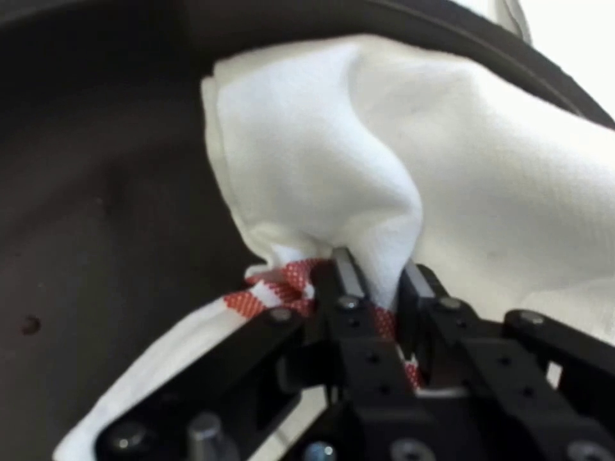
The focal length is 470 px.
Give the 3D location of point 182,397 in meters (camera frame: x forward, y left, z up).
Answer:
(0.092, 0.025, -0.033)

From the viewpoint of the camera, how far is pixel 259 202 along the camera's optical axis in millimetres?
156

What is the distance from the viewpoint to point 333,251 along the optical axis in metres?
0.163

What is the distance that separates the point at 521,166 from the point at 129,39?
0.124 meters

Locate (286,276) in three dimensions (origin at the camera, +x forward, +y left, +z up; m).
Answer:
(0.155, 0.007, -0.015)

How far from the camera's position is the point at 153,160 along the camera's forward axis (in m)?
0.153

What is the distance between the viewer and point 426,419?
0.081 meters

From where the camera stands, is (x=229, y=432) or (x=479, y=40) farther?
(x=479, y=40)

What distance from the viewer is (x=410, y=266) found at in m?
0.153

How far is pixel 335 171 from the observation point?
145 millimetres

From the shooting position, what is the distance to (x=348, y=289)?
0.139 metres

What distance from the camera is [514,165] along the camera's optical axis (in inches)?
5.67

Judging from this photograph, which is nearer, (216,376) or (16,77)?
(216,376)

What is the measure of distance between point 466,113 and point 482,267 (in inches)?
2.07

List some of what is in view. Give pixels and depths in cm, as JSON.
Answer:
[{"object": "napkin", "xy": [314, 148], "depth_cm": 14.4}, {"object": "black pan", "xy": [0, 211], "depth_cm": 14.0}]

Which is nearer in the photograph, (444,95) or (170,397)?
(170,397)

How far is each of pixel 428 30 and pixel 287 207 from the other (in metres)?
0.071

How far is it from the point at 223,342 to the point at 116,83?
0.297 feet
